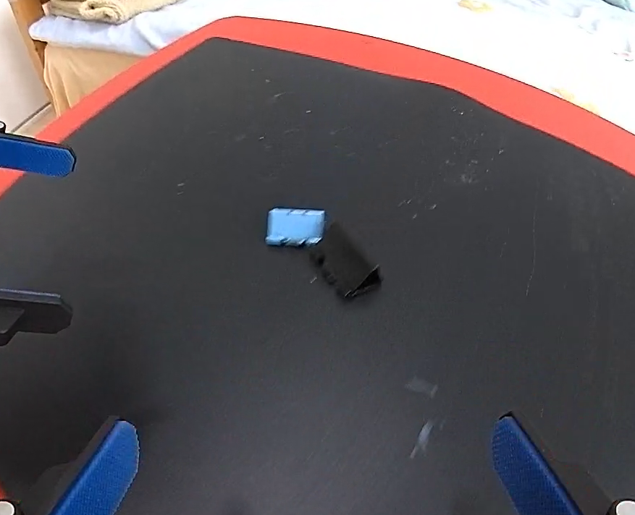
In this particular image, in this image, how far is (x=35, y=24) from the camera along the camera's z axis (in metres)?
0.766

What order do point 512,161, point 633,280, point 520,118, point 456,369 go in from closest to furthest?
point 456,369 → point 633,280 → point 512,161 → point 520,118

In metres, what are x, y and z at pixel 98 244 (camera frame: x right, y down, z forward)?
(-0.142, -0.011, 0.267)

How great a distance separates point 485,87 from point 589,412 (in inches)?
11.91

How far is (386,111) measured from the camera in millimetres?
343

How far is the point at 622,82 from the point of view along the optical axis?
536mm

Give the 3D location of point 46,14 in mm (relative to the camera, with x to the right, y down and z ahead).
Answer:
(-624, -588, 789)

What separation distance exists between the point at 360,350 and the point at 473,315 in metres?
0.064

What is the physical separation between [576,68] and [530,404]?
1.906ft

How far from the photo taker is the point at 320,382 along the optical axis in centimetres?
20.5

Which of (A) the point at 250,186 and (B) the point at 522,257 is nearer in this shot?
(B) the point at 522,257

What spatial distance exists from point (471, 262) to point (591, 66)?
0.556 meters

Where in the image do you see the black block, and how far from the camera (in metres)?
(347, 266), 0.245 metres

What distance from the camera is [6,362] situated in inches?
8.41

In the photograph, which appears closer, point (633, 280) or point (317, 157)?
point (633, 280)

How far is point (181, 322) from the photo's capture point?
228 millimetres

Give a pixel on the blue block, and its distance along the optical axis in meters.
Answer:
(296, 227), 0.258 meters

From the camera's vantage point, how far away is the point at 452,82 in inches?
14.86

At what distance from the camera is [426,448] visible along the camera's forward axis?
0.598 feet
